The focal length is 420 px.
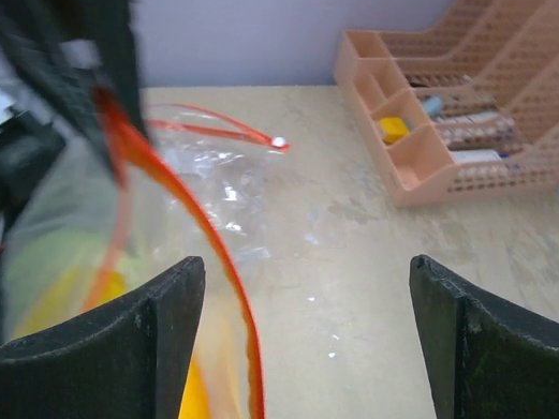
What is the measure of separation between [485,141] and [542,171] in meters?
0.099

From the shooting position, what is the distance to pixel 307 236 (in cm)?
56.9

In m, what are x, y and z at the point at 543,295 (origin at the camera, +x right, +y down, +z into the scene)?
(0.369, 0.120, 0.557)

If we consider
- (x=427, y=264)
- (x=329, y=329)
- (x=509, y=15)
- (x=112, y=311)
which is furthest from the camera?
(x=509, y=15)

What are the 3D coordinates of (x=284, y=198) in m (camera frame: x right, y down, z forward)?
(0.008, -0.015, 0.602)

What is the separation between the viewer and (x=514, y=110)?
0.634m

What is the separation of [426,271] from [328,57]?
2.368 ft

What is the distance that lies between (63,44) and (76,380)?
128 mm

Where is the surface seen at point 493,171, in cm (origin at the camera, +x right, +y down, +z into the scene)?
(31.7, -5.6, 60.3)

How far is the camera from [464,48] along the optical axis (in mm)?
725

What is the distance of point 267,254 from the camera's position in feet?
1.783

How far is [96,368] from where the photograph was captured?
76 mm

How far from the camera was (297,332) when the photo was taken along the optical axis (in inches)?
19.10

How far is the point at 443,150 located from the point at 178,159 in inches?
14.96

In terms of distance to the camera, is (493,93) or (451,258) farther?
(493,93)

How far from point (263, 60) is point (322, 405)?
57.4 centimetres

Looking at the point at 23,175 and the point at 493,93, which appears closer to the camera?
the point at 23,175

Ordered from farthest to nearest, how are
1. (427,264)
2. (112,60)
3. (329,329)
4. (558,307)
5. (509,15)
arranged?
(509,15), (558,307), (329,329), (112,60), (427,264)

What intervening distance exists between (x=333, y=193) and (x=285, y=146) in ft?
0.360

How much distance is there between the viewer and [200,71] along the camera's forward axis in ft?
2.446

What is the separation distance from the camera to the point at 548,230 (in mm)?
631

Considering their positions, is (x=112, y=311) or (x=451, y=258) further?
(x=451, y=258)

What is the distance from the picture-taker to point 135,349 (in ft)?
0.302
